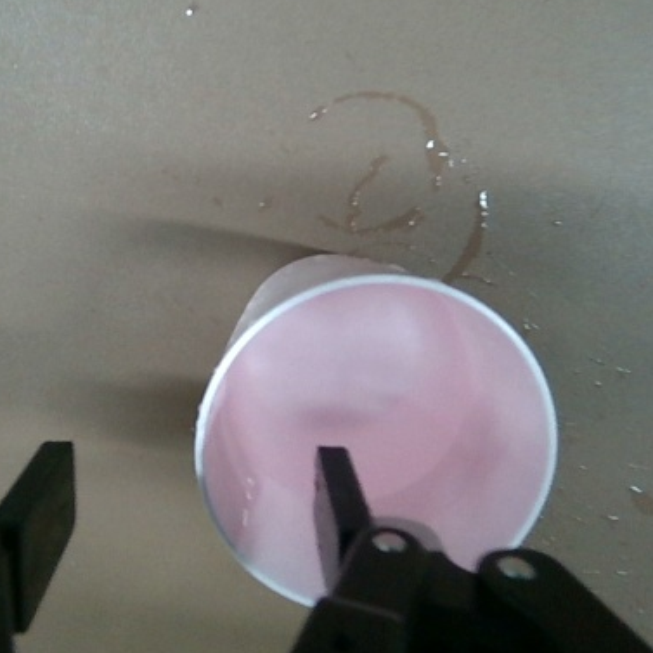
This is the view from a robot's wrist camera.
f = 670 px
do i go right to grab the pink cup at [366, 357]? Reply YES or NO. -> YES
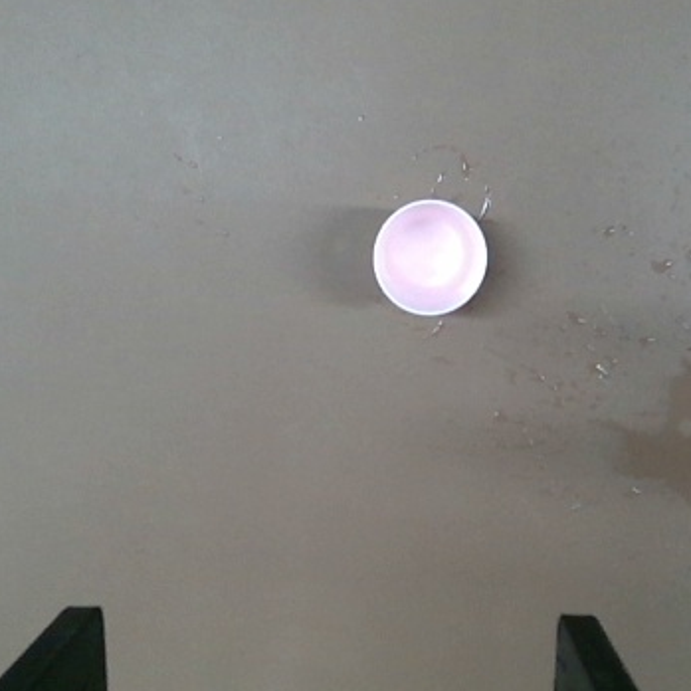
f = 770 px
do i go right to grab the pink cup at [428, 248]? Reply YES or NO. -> YES
